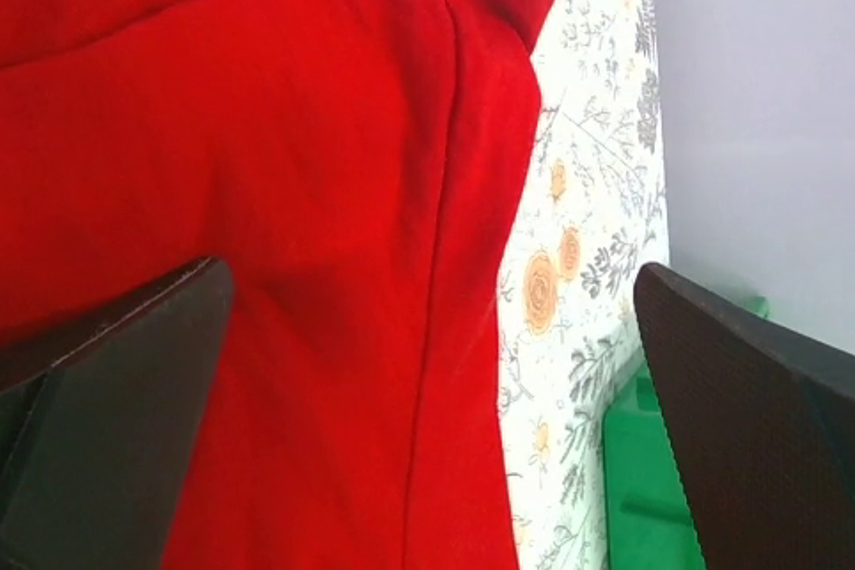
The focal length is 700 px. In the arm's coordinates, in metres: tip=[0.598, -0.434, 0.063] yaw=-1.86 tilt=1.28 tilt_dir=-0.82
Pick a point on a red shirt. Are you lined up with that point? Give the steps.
Red shirt: at (180, 38)
Spot straight below the gripper: (307, 272)
Gap right in the image ≈ -0.038 m
Gap up in the image ≈ 0.047 m
Image right, in the arm's axes = (cos(yaw), sin(yaw)) = (cos(-1.86), sin(-1.86)) = (-0.285, -0.958)
Image up, in the arm's axes = (-sin(yaw), cos(yaw)) = (0.958, -0.285)
Move = gap right · image right + gap up · image up = -0.038 · (-0.285, -0.958) + 0.047 · (0.958, -0.285) = (0.056, 0.023) m
New position = tip + move = (0.598, -0.434) + (0.056, 0.023) = (0.654, -0.411) m
Distance to move = √(0.056² + 0.023²) = 0.061 m
Lined up (within 0.02 m)? 0.061 ≥ 0.02, so no
